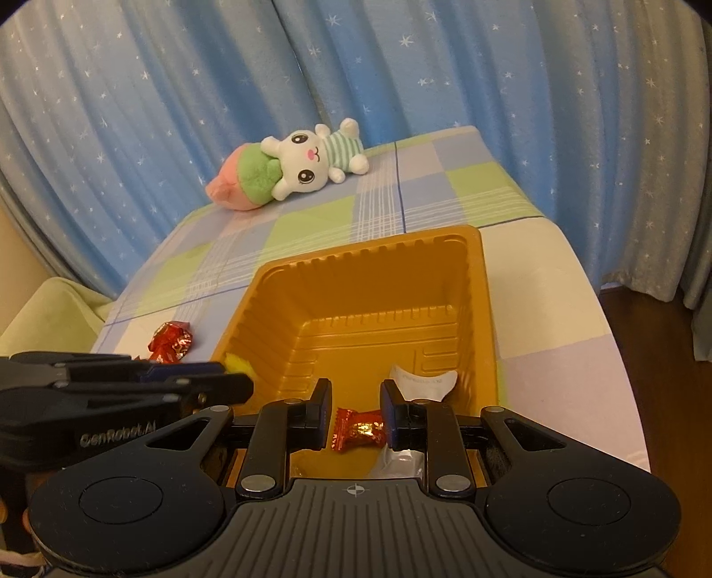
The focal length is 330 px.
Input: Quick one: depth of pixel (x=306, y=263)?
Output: Pixel (x=306, y=263) sits about 31.0 cm away.
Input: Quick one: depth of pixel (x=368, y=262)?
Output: Pixel (x=368, y=262) sits about 29.2 cm away.
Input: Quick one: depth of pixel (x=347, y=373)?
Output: Pixel (x=347, y=373) sits about 28.2 cm away.
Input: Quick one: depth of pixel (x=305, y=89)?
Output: Pixel (x=305, y=89) sits about 63.7 cm away.
